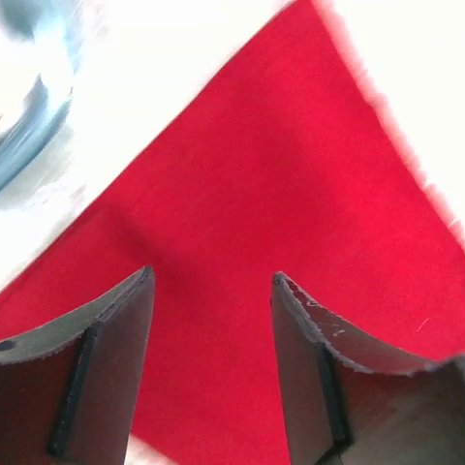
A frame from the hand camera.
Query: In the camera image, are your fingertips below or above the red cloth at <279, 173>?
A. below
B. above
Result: A. below
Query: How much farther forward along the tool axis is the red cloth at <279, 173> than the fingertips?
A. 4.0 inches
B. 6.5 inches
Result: B. 6.5 inches
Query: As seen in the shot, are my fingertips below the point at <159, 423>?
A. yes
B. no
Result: B. no
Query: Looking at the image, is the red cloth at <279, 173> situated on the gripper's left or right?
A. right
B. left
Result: A. right
